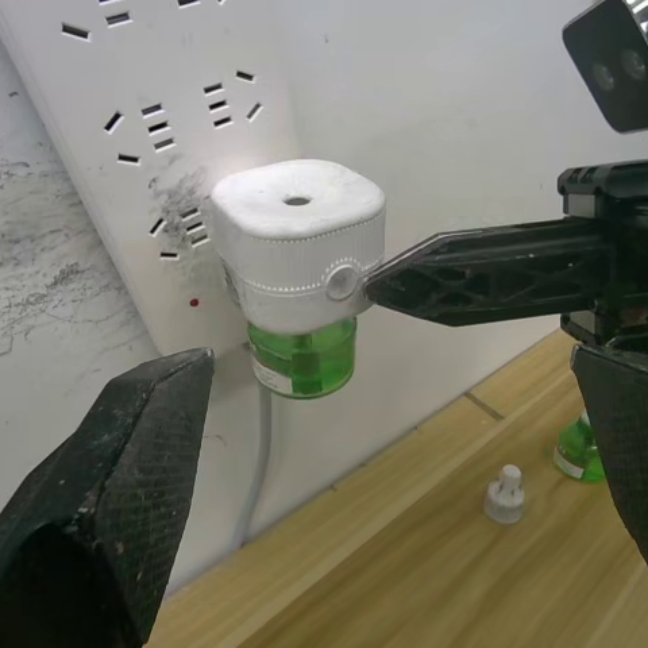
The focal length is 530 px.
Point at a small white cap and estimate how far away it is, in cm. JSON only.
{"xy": [504, 500], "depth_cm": 35.8}
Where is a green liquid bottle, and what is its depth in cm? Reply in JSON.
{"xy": [308, 365], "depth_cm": 19.1}
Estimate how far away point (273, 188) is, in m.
0.18
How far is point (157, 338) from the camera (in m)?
0.21
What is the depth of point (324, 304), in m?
0.17
